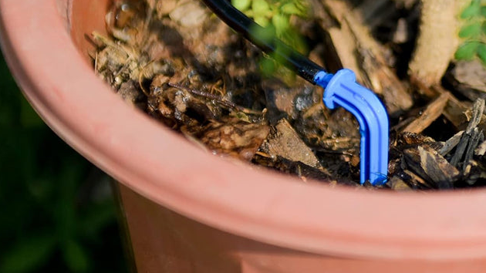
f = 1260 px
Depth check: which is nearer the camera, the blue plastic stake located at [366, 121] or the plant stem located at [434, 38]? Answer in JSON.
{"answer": "blue plastic stake"}
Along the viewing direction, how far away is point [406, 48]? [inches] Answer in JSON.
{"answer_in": 20.0}
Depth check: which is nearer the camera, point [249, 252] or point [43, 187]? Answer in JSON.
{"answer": "point [249, 252]"}
